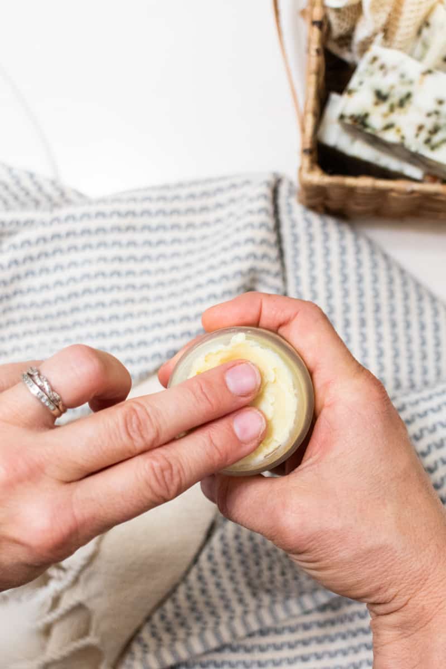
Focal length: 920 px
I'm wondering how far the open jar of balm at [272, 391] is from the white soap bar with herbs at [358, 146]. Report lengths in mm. My estimate is 161 mm.
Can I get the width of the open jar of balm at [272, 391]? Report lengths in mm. Best guess: 52 mm.
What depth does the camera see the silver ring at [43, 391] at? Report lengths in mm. I'd estimate 325 mm.
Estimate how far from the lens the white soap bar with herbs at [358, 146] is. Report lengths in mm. Somewhere near 446 mm.
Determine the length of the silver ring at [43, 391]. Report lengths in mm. It comes to about 20 mm.
